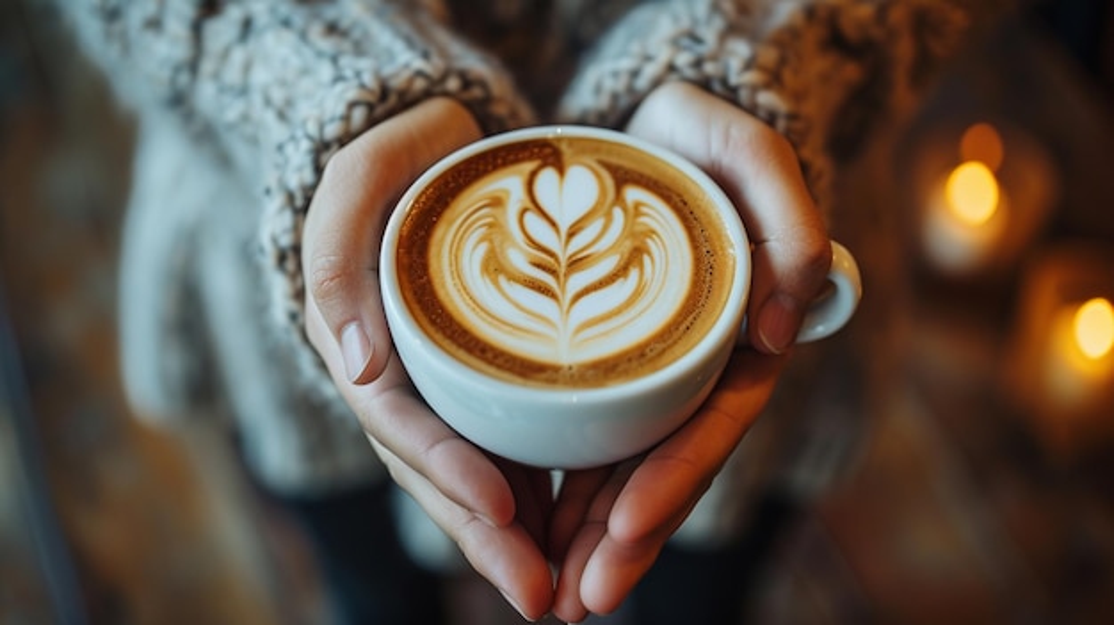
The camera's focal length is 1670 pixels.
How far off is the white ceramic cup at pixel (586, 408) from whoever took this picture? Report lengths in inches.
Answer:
16.8 inches.
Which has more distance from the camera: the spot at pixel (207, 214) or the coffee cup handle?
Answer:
The spot at pixel (207, 214).
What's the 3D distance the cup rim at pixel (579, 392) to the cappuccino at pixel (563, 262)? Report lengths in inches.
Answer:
2.0 inches.
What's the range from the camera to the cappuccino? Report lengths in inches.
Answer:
18.3 inches.
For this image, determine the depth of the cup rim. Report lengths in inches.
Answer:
16.9 inches.
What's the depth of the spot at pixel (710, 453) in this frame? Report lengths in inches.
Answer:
18.0 inches.
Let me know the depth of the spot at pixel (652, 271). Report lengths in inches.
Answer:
18.2 inches.
